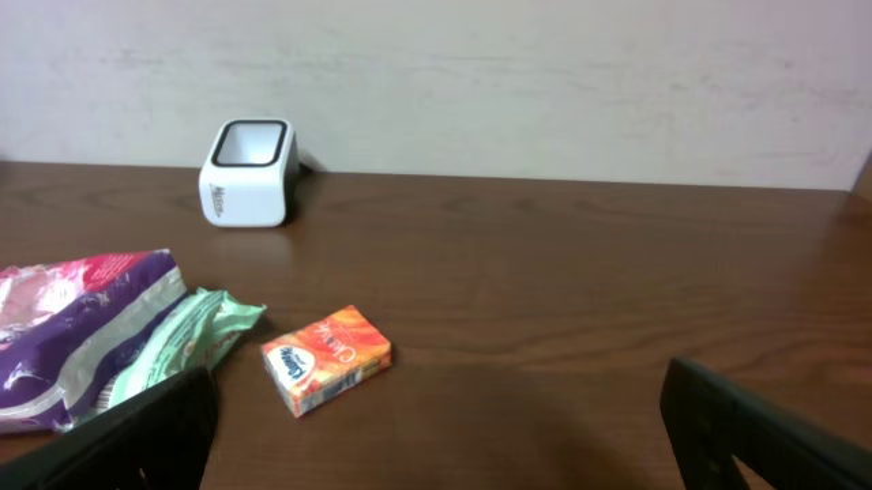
### how far left-right is the orange box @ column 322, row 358 relative to the hand
No need to be exact.
Left by 3 in.

### How far does the TCP still need to travel forward to reach the level of the orange box? No need to be exact.
6 in.

